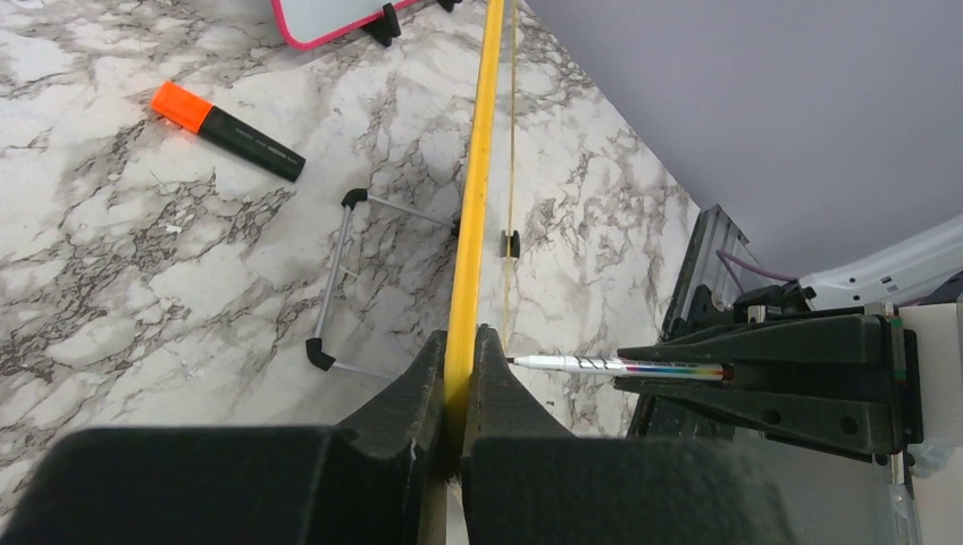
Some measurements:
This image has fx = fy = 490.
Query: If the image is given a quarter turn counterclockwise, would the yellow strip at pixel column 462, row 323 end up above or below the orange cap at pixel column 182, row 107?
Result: Above.
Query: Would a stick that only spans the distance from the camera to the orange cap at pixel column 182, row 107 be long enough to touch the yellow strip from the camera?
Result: Yes.
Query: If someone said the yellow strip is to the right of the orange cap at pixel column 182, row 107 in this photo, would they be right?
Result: Yes.
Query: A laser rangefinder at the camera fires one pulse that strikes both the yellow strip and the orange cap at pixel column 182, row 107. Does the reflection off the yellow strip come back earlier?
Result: Yes.
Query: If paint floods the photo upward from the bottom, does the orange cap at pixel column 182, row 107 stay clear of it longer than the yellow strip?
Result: Yes.
